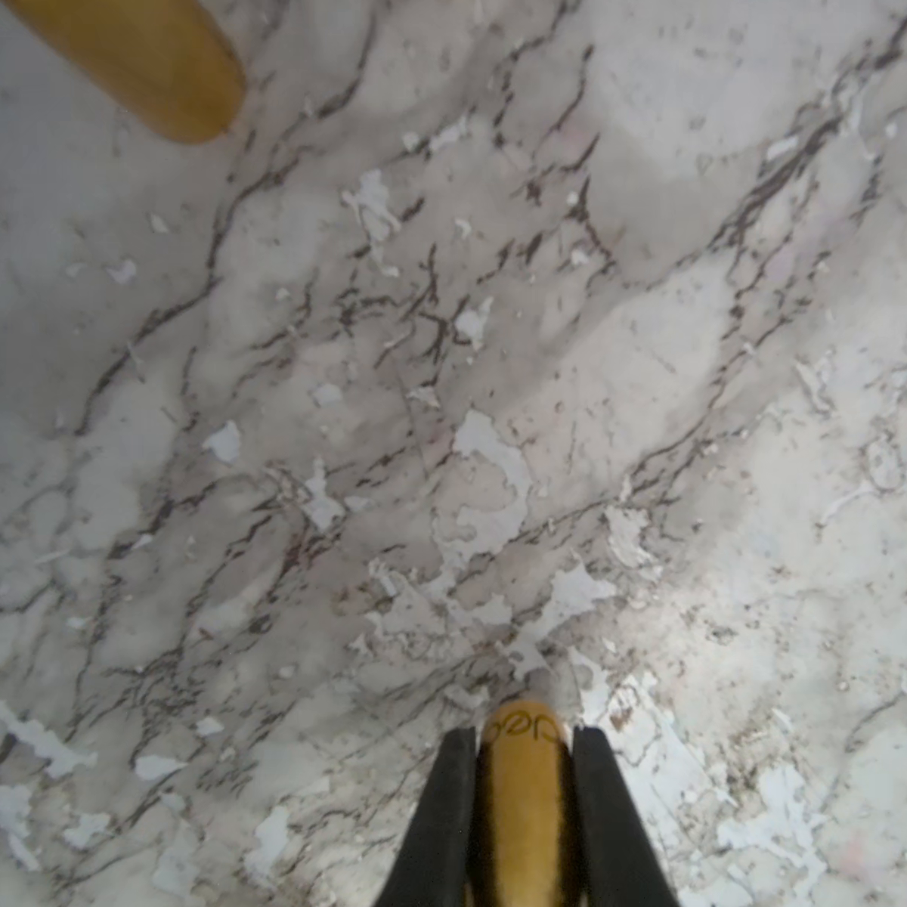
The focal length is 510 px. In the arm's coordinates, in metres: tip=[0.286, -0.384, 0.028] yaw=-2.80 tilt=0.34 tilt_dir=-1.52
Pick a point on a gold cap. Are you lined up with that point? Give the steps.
Gold cap: pixel (522, 785)
Where the gripper would land: (513, 750)
Gap right in the image ≈ -0.001 m
Gap up in the image ≈ 0.007 m (measured in the arm's xy plane; from this camera angle, the point appears below the landing spot)
Image right, in the arm's axes = (cos(yaw), sin(yaw)) = (cos(-2.80), sin(-2.80)) = (-0.942, -0.335)
Image up, in the arm's axes = (-sin(yaw), cos(yaw)) = (0.335, -0.942)
Move = gap right × image right + gap up × image up = -0.001 × (-0.942, -0.335) + 0.007 × (0.335, -0.942) = (0.003, -0.006) m
Goal = tip + move = (0.286, -0.384) + (0.003, -0.006) = (0.289, -0.390) m
Length of the move = √(0.003² + (-0.006)²) = 0.007 m
Lined up (within 0.02 m)? 0.007 < 0.02, so yes
